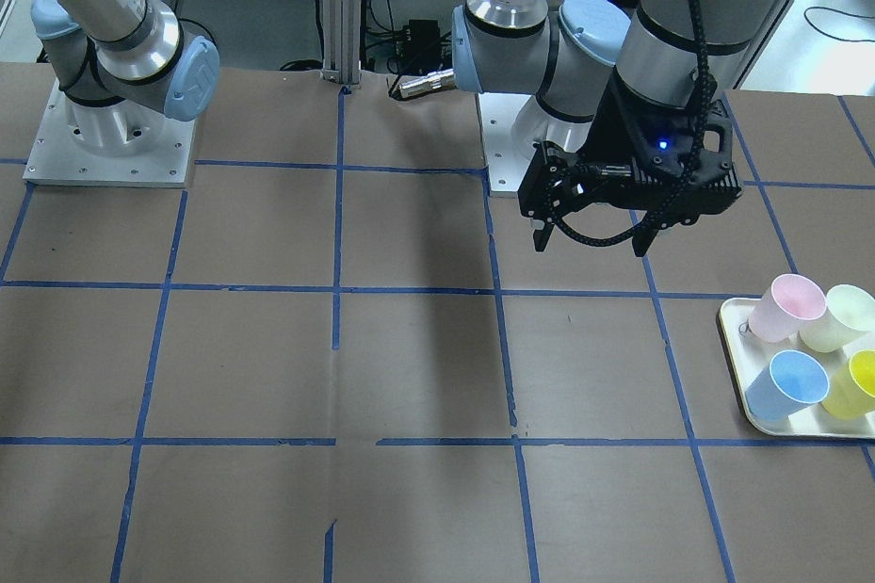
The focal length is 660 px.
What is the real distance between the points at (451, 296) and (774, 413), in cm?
45.9
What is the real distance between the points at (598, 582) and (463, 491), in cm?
18.9
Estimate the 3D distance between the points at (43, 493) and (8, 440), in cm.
9.2
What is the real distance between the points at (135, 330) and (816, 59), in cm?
286.2
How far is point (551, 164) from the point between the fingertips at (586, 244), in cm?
11.8
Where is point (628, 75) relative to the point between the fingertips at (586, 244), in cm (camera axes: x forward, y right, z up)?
-15.5, -1.8, 9.1
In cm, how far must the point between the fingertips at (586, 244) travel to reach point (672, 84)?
19.2
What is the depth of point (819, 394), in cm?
84.9
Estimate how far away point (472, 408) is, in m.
0.88
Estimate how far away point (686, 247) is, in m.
1.04
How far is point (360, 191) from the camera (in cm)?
107.1
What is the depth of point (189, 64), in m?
0.87
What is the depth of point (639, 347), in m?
0.94
